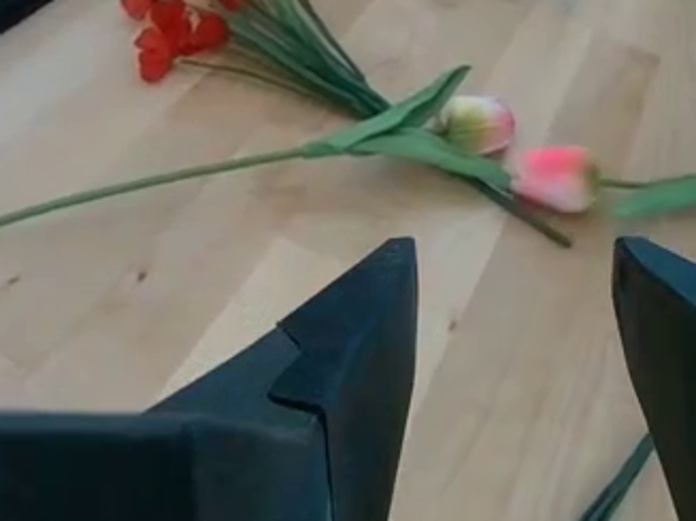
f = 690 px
1. How wide should I open the fingers to get around the pink tulip bud @ (475,122) in inches?
1.2 inches
2. I need the length of the pink tulip bud @ (475,122). Use inches.
1.7 inches
3. Depth to the pink tulip bud @ (475,122), please. Use inches.
14.2 inches
